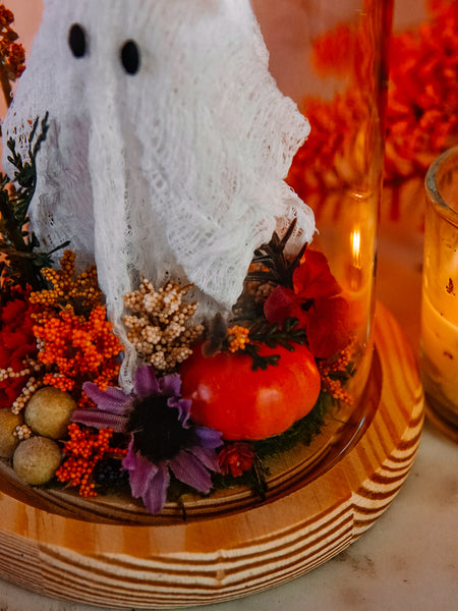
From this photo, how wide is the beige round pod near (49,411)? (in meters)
Probably around 0.016 meters.
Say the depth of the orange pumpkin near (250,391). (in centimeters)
Somewhere near 34.8 centimeters.
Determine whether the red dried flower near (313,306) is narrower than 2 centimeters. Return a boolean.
False
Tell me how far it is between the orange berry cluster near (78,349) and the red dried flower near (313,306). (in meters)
Roughly 0.078 meters in a straight line.
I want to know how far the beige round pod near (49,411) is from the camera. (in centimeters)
It's 35.4 centimeters away.
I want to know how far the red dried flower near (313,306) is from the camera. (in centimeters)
It's roughly 36.8 centimeters from the lens.
